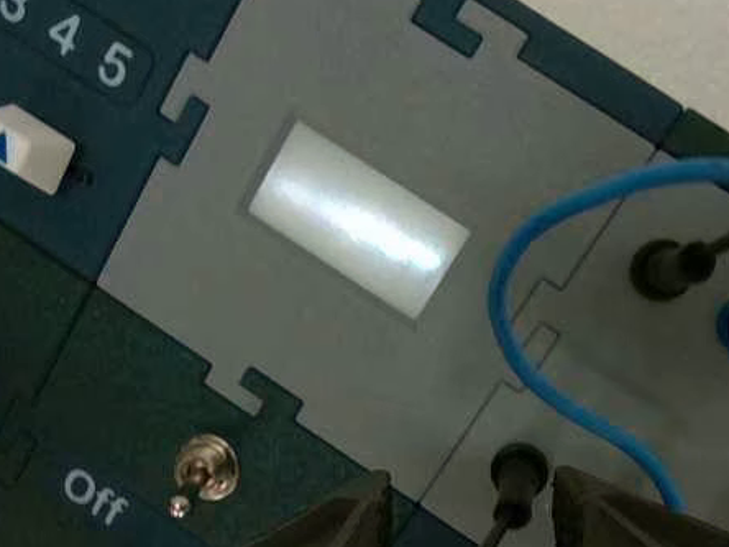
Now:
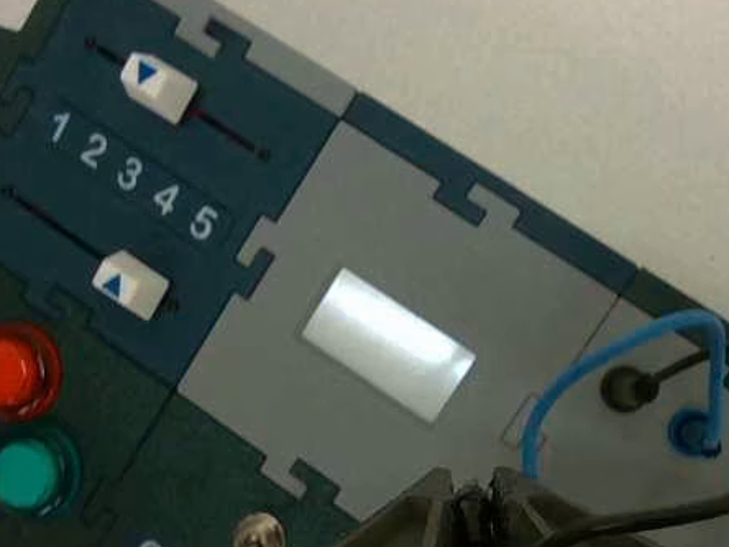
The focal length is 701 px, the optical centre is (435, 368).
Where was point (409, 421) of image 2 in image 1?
[387, 318]
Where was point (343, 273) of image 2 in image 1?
[298, 127]
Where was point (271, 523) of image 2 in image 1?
[220, 446]
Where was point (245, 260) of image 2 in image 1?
[172, 113]
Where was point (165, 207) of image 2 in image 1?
[63, 45]
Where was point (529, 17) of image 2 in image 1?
out of view
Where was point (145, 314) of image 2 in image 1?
[47, 188]
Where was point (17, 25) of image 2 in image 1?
out of view
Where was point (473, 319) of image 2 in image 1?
[466, 184]
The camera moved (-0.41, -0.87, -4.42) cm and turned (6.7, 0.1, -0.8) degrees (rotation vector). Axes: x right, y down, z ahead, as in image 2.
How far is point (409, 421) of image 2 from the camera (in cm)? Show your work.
In image 1: (387, 318)
Lens distortion: small
Without the rotation = (387, 318) rotated by (-6.7, -0.1, 0.8) degrees = (386, 399)
Shift in x = 386 - 409 = -23 px
Pixels from centre = 386 - 435 = -49 px
Depth = (focal length · move right - pixels from centre · move ahead) / shift = (701 · (-0.41) - (-49) · (-4.42)) / (-23) = (-287.41 - 216.58) / (-23) = -503.99 / (-23) = 21.9 cm
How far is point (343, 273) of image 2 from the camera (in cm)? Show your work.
In image 1: (298, 127)
Lens distortion: small
Without the rotation = (298, 127) rotated by (-6.7, -0.1, 0.8) degrees = (304, 214)
Shift in y = 214 - 273 = -59 px
Pixels from centre = 214 - 368 = -154 px
Depth = (focal length · move down - pixels from centre · move ahead) / shift = (701 · (-0.87) - (-154) · (-4.42)) / (-59) = (-609.87 - 680.68) / (-59) = -1290.55 / (-59) = 21.9 cm
